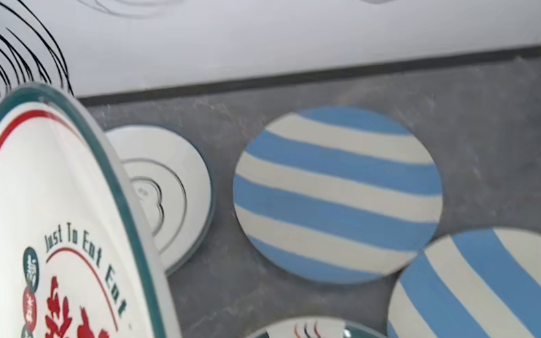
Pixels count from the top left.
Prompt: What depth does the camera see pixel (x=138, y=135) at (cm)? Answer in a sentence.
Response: In camera coordinates, pixel (x=138, y=135) has a depth of 52.4 centimeters.

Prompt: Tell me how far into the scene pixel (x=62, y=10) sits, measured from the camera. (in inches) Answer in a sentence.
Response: Measured from the camera, pixel (x=62, y=10) is 21.2 inches away.

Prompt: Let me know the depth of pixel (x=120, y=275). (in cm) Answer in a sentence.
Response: From where the picture was taken, pixel (x=120, y=275) is about 11.1 centimeters away.

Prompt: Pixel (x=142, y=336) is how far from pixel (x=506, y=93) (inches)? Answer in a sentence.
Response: As the crow flies, pixel (x=506, y=93) to pixel (x=142, y=336) is 21.5 inches.

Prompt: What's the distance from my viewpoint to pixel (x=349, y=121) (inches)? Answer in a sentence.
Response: Measured from the camera, pixel (x=349, y=121) is 21.0 inches away.

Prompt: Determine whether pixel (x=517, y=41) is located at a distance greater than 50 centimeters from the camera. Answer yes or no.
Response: yes

